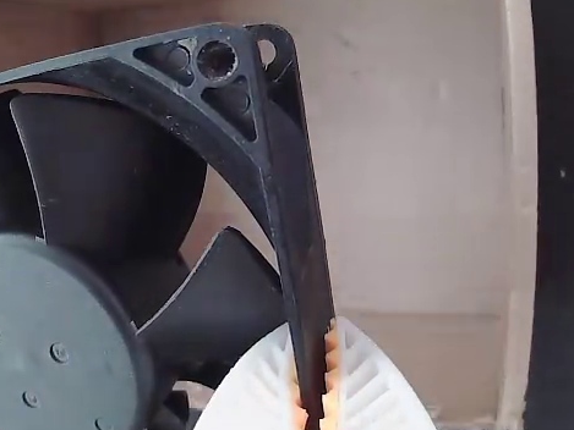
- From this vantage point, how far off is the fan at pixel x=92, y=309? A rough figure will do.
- 5 inches
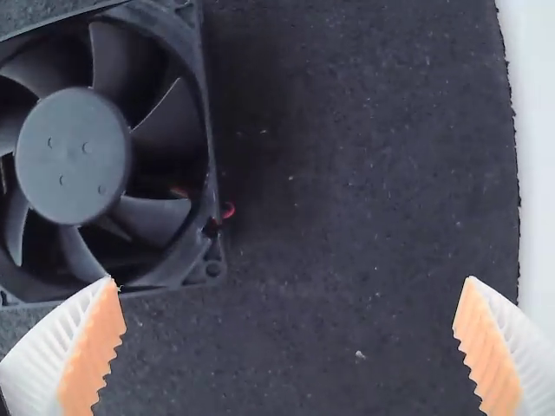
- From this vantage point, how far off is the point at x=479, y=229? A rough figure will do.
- 7 inches
